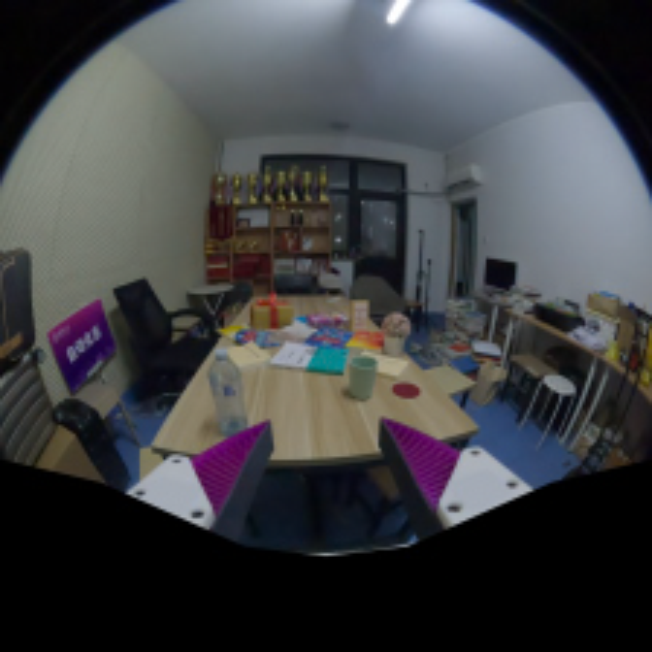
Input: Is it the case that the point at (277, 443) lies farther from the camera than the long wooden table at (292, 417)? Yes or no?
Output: no
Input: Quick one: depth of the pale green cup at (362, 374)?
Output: 0.69 m
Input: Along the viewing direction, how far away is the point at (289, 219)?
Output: 3.47 m
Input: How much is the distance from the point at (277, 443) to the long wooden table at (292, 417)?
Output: 0.11 m
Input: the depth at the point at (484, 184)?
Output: 2.57 m
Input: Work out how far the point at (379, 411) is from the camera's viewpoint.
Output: 0.66 m
